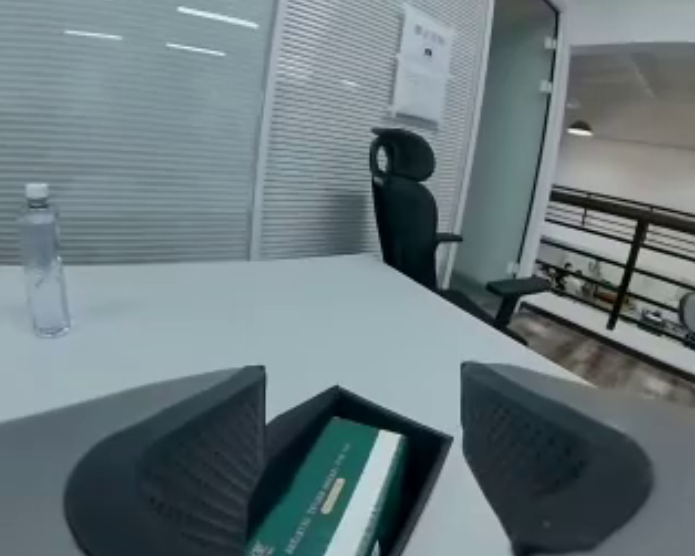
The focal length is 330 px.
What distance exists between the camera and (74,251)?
2.816 feet

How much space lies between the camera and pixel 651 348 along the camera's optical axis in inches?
71.87

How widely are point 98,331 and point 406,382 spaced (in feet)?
1.628

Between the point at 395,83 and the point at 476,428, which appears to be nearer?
the point at 476,428

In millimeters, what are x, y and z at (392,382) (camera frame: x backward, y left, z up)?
(-501, -67, -158)

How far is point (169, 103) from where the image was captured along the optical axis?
0.839 m

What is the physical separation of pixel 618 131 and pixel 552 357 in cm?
401.8

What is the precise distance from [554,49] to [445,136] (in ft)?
4.606

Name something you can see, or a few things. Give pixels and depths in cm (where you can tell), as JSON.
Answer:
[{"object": "holder", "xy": [415, 450], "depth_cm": 29.9}, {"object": "clear water bottle", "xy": [49, 264]}, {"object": "tissue pack", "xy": [328, 517], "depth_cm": 21.6}]

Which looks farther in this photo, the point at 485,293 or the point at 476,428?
the point at 485,293

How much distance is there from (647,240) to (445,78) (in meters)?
1.982

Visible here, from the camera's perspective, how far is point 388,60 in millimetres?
1150

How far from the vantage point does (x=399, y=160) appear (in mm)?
993

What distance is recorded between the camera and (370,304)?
0.732 m

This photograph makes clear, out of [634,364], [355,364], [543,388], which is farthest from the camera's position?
[634,364]

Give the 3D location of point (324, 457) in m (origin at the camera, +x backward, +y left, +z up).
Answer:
(-0.264, 0.019, -0.146)

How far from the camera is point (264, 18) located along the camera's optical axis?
860 mm

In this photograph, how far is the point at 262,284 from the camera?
29.83 inches
